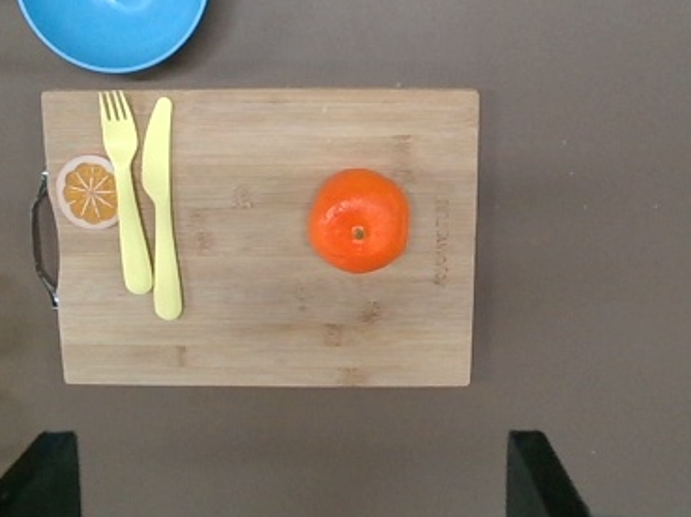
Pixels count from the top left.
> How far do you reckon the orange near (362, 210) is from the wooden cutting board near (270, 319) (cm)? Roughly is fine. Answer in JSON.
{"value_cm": 14}
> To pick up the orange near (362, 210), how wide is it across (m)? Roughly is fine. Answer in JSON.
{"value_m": 0.07}
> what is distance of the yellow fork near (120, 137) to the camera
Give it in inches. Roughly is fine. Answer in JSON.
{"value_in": 22}
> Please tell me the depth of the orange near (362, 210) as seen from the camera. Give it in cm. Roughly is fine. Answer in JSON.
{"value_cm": 50}
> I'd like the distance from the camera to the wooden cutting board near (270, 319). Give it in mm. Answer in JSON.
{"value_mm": 576}
